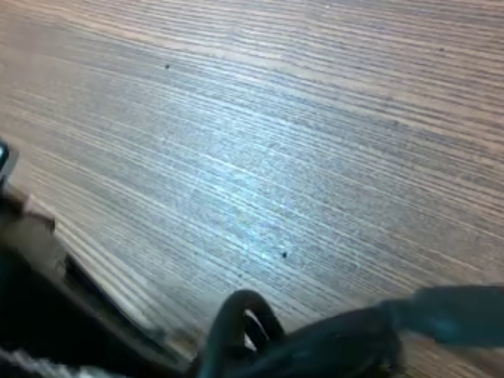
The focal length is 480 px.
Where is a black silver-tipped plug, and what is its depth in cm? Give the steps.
Pixel: (472, 315)
Edge pixels: (474, 286), (474, 347)
Apparent size = 347 - 286 = 61 px
True size ≈ 2.3 cm
Depth = focal length * true size / apparent size = 480 * 2.3 / 61 = 18.1 cm
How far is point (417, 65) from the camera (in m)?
0.213
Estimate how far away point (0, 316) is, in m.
0.098
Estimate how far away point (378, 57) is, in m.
0.224
